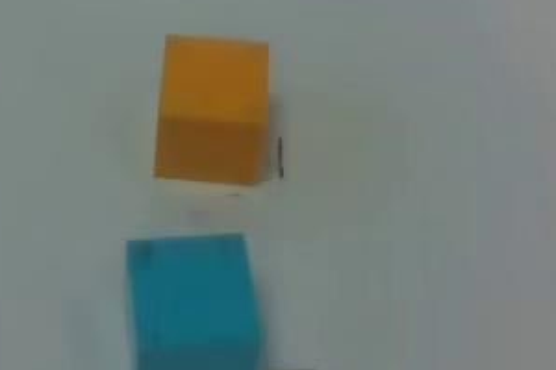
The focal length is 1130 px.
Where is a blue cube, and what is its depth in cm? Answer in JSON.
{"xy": [193, 315], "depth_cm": 35.7}
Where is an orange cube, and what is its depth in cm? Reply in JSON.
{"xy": [215, 106], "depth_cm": 40.5}
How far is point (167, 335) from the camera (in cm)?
35.4
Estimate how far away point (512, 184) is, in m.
0.438
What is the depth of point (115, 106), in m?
0.455
